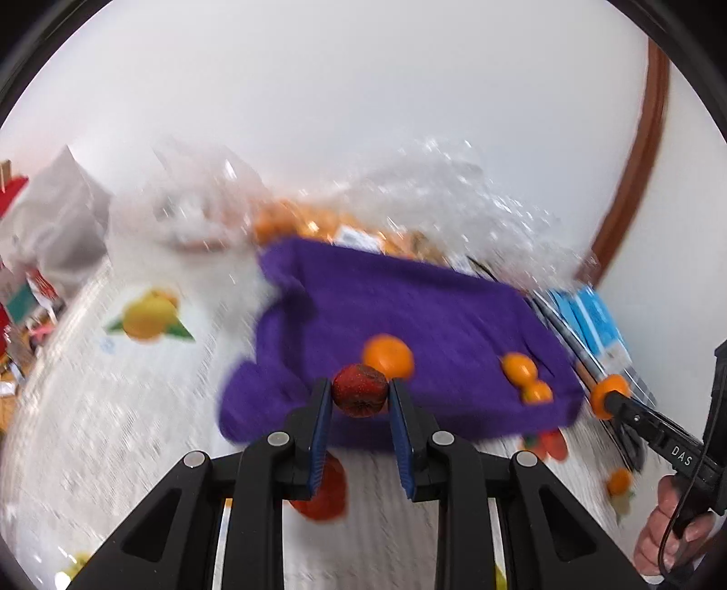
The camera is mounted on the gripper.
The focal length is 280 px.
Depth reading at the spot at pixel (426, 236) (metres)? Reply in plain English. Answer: That's 0.403 m.
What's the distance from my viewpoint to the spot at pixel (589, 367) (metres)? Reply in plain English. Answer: Looks like 0.280 m.
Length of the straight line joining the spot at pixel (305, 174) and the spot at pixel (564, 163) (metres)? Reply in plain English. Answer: I get 0.519 m.
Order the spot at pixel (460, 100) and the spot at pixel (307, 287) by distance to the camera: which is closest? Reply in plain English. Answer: Closer: the spot at pixel (307, 287)
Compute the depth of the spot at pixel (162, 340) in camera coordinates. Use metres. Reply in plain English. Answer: That's 0.188 m.
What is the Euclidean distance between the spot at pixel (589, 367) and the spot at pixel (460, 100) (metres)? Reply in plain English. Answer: Just about 0.445 m.
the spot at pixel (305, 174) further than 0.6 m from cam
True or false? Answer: false
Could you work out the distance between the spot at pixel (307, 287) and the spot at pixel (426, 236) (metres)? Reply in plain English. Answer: 0.216 m or so.
